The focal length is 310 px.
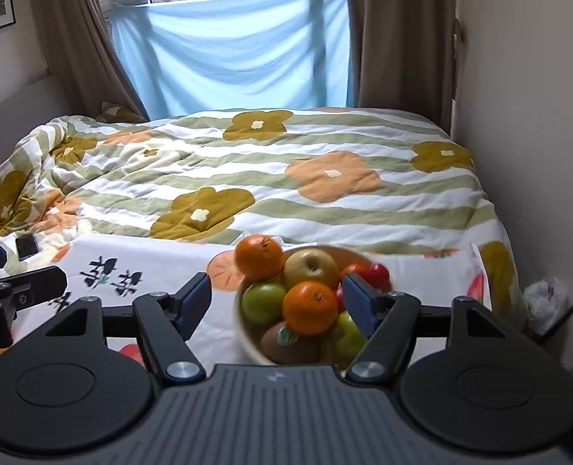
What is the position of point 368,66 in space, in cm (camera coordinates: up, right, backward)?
(75.3, 38.8, -126.7)

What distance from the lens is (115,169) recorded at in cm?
108.4

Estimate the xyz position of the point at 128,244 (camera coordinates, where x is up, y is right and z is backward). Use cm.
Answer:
(-2.6, -27.9, -50.7)

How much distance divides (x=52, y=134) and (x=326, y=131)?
114.6 cm

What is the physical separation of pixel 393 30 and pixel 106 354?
1.48 meters

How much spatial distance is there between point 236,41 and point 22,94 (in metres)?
1.19

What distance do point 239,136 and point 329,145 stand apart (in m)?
0.37

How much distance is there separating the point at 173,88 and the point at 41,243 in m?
1.16

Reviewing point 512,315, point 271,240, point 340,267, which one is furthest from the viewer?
point 512,315

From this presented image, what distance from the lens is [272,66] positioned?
1.47 metres

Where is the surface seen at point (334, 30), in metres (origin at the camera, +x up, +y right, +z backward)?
(0.996, 0.252, -1.316)

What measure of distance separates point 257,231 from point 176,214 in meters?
0.28

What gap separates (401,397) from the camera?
0.166 ft

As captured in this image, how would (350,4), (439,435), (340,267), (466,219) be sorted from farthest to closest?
(350,4)
(466,219)
(340,267)
(439,435)

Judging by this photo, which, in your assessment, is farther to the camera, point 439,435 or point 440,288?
point 440,288

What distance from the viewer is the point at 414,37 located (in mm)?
1137

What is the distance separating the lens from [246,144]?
1.13 meters

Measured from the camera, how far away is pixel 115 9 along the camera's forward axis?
1216mm

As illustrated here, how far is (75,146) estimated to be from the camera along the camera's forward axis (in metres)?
1.16

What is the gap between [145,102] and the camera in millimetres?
1620

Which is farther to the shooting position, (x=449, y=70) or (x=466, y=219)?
(x=449, y=70)

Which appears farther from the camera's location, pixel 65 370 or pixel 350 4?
pixel 350 4

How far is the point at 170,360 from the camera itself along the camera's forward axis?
2.44 inches
